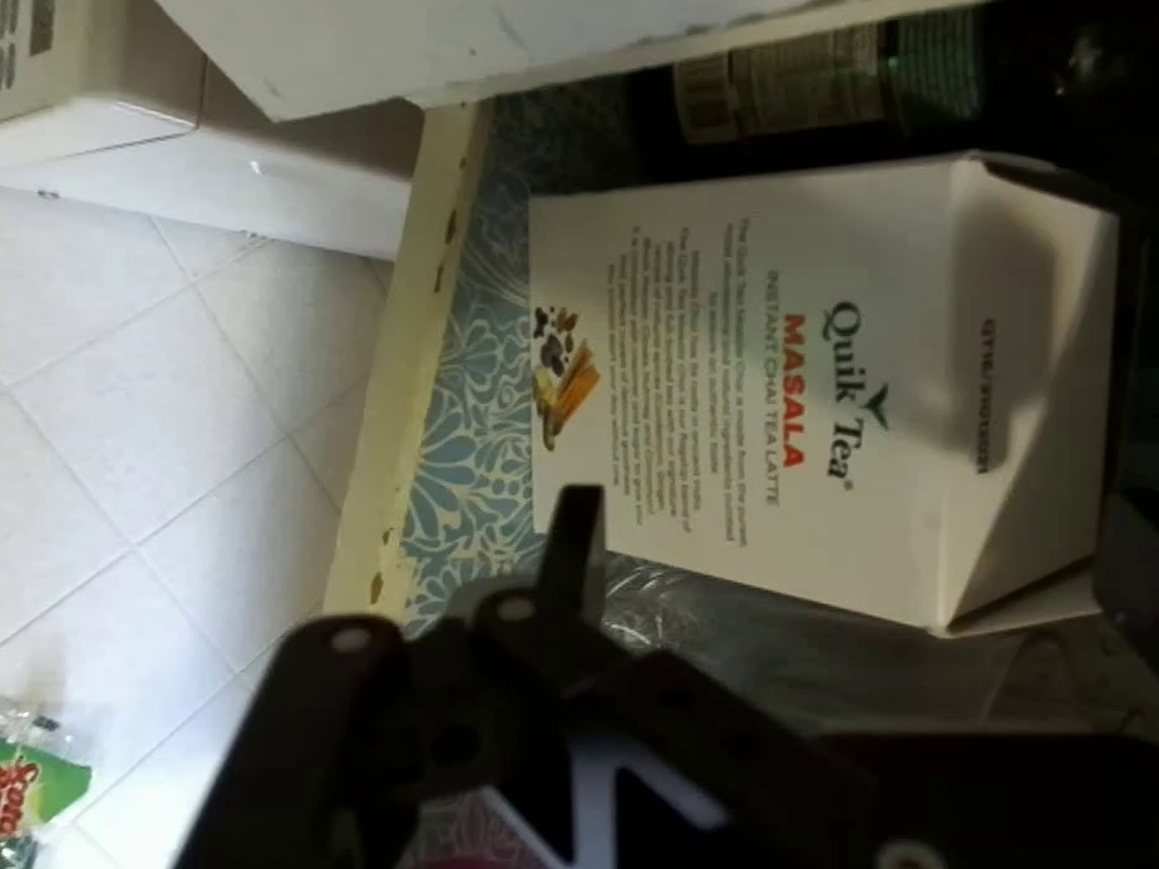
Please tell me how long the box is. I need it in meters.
0.149
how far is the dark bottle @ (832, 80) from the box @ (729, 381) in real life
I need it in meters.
0.084
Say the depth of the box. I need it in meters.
0.211
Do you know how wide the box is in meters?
0.093
